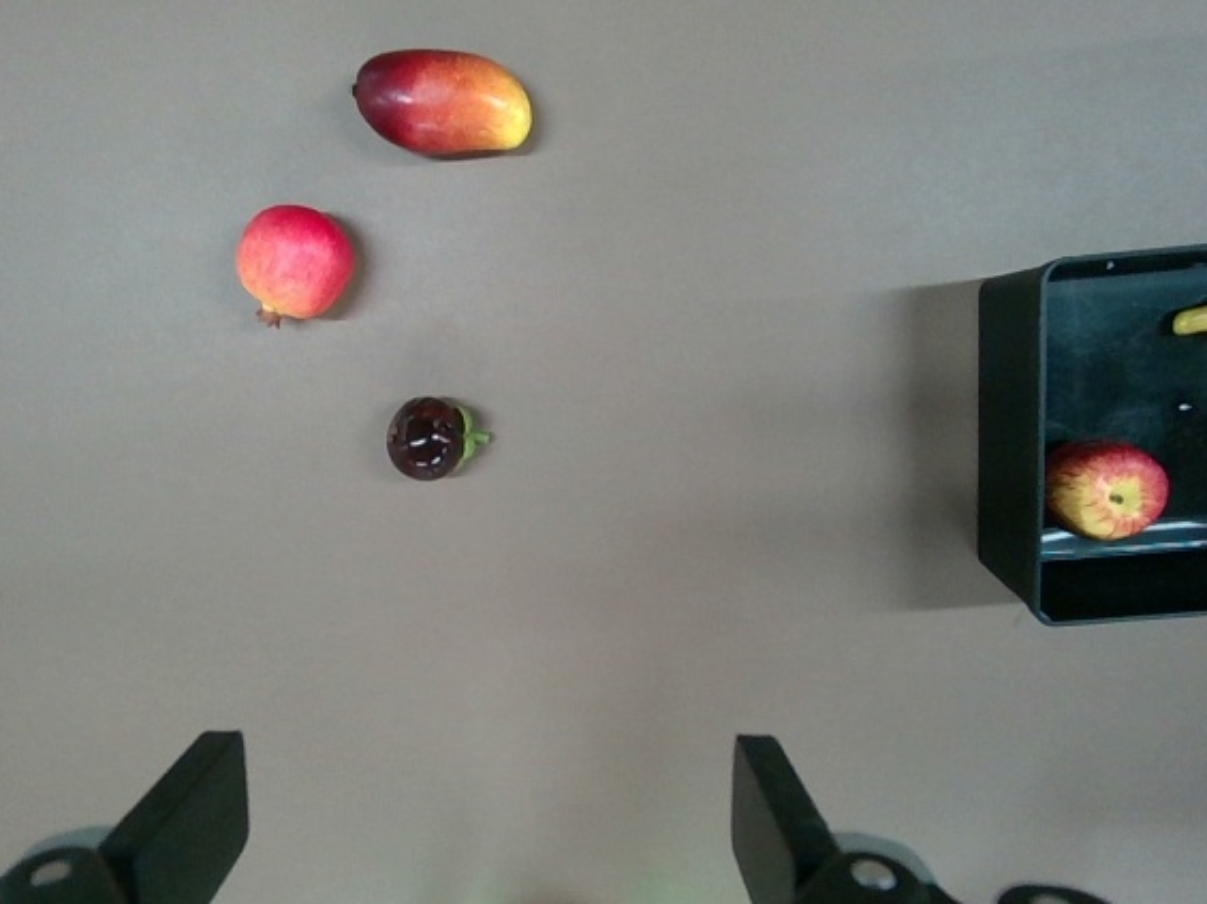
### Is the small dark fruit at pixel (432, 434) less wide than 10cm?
Yes

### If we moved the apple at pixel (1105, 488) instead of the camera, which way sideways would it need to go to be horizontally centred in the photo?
Left

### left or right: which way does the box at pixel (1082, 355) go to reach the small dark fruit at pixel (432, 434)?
Left

